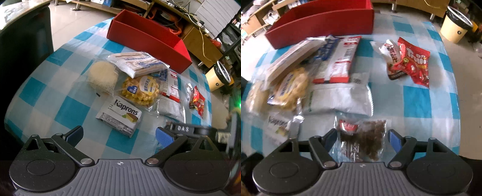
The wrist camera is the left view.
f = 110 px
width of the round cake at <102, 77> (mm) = 57
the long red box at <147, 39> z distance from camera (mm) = 281
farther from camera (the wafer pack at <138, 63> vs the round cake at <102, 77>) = wafer pack
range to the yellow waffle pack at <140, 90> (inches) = 8.4
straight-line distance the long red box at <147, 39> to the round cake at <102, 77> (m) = 0.192
